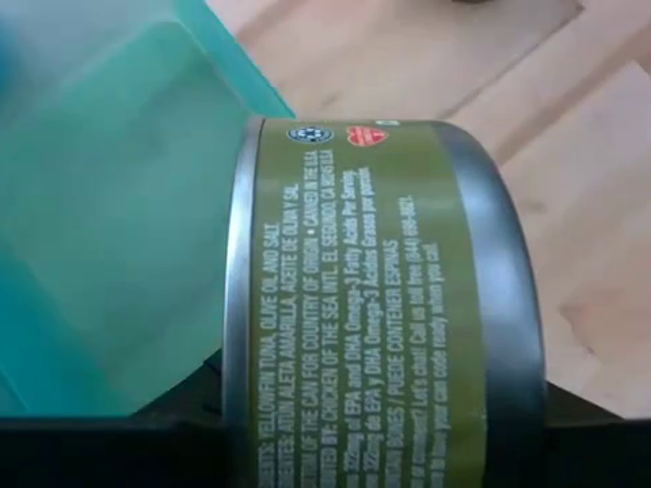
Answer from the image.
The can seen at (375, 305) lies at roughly 5.3 cm from the camera.
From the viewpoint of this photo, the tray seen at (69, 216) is 26.9 cm away.
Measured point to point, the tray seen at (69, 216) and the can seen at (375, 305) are 27.5 cm apart.
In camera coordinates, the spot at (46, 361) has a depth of 24.2 cm.
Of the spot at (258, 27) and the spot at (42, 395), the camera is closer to the spot at (42, 395).
